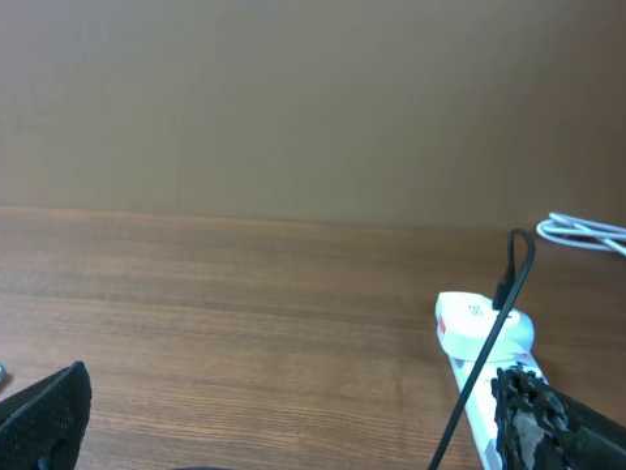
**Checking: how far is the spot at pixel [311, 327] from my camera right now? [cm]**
approx. 41.5 centimetres

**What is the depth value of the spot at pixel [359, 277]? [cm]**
approx. 50.5 centimetres

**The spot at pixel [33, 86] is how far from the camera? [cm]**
approx. 57.4 centimetres

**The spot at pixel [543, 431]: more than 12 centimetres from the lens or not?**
no

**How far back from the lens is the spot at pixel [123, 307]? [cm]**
approx. 42.8 centimetres

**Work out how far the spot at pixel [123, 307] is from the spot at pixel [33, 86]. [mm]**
approx. 376 millimetres

